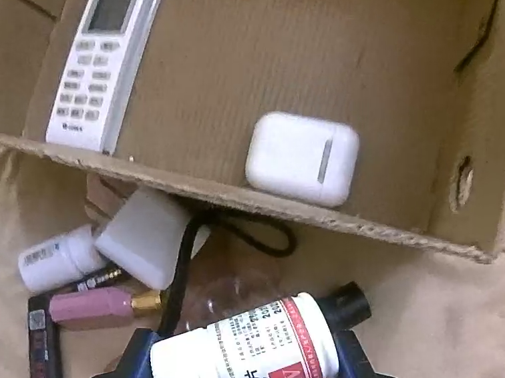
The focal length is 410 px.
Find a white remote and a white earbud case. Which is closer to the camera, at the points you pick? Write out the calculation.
White remote: at (107, 59), depth ≈ 23.5 cm
White earbud case: at (302, 156), depth ≈ 21.1 cm
Comparison: 21.1 < 23.5
Closer to the camera: white earbud case
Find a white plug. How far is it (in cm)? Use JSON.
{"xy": [146, 241], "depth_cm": 20.5}
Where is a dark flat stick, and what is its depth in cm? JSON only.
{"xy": [43, 355], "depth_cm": 19.8}
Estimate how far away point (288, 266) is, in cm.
21.2
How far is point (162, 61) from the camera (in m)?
0.246
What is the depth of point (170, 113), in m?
0.243
